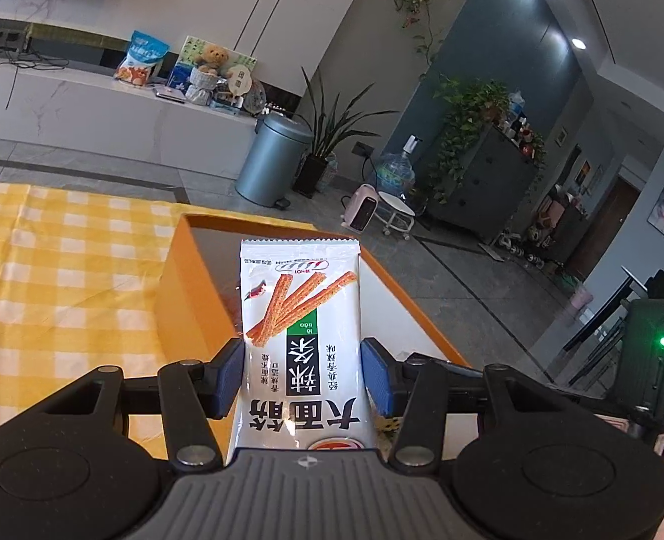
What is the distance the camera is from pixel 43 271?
29.1cm

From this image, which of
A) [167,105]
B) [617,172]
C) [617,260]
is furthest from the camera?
[617,172]

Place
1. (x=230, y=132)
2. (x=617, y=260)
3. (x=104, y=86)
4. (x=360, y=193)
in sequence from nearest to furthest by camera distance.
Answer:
(x=104, y=86) → (x=230, y=132) → (x=360, y=193) → (x=617, y=260)

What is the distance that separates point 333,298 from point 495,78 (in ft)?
10.241

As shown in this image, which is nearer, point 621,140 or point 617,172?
point 621,140

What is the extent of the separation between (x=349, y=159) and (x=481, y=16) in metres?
1.502

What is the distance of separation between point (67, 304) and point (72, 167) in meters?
1.218

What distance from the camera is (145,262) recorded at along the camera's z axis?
1.262 feet

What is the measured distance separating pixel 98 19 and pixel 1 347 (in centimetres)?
164.5

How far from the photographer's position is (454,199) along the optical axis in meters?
2.687

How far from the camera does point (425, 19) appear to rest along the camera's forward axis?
193.7cm

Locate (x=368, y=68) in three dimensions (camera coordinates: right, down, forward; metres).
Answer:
(0.235, -1.198, 2.004)

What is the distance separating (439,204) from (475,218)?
1.841 ft

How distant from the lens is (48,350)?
9.37 inches

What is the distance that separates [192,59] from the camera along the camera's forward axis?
144.8 cm

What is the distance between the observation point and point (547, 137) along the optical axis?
3.382 m

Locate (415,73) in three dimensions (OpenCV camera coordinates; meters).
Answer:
(0.568, -1.284, 2.177)

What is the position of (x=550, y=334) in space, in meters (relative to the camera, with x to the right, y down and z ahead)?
(1.563, 0.465, 2.312)

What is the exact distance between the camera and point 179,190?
1.416 metres

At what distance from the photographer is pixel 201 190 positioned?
1.502 metres

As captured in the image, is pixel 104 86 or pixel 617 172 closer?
pixel 104 86

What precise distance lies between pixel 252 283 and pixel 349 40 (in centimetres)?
211.7

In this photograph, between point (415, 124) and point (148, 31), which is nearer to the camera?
point (148, 31)
